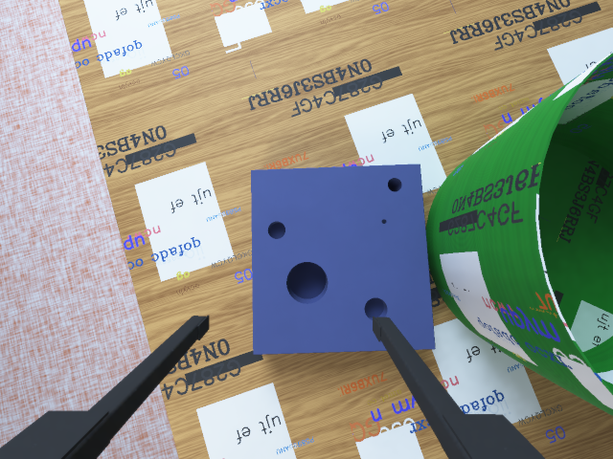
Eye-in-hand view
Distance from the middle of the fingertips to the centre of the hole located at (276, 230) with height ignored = 7.0 centimeters
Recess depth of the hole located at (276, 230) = 1.0 centimeters
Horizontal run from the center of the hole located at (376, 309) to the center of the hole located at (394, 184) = 11.8 centimeters
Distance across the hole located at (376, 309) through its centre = 2.1 centimeters
